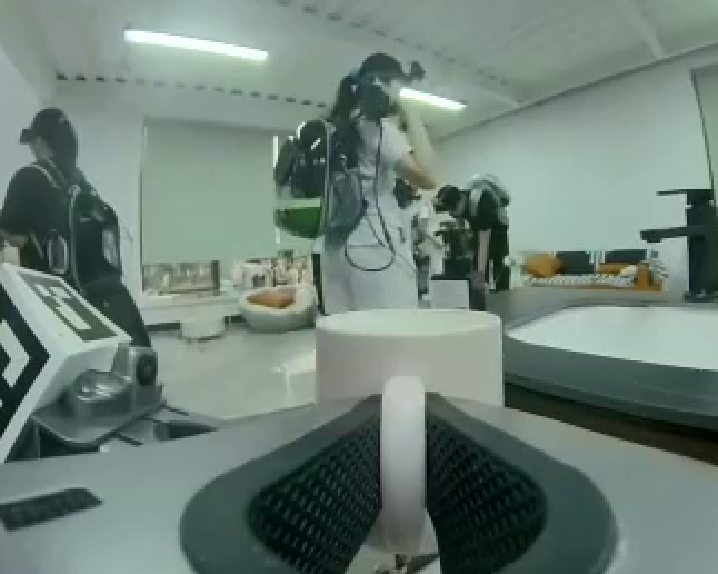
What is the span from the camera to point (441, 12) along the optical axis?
2.28 m

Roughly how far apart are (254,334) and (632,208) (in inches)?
174.33

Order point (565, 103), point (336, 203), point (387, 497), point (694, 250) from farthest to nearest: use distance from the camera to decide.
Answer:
point (565, 103) > point (336, 203) > point (694, 250) > point (387, 497)

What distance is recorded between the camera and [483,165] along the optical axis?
4610 mm

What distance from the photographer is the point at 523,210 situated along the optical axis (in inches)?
165.32

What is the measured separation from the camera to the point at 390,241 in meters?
1.15

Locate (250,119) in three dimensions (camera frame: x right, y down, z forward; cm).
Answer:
(-151.1, -219.2, 409.2)

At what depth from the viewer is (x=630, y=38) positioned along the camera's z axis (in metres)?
2.19

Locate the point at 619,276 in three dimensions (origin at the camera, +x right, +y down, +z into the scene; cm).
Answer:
(263.2, -2.3, 284.2)

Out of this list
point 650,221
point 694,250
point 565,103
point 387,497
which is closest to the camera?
point 387,497

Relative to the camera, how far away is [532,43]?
2608 mm

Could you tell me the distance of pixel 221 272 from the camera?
434.9cm

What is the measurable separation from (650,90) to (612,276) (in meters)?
2.16

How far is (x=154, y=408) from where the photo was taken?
0.18 meters

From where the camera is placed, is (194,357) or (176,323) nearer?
(194,357)

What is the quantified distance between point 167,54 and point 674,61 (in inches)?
213.14

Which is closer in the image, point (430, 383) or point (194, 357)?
point (430, 383)

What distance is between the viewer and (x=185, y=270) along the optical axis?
413.4cm

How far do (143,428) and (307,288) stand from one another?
4226 mm

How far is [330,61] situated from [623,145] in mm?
3474

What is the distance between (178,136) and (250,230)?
1511mm

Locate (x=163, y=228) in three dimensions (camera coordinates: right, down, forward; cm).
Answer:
(-243.9, -66.4, 390.0)
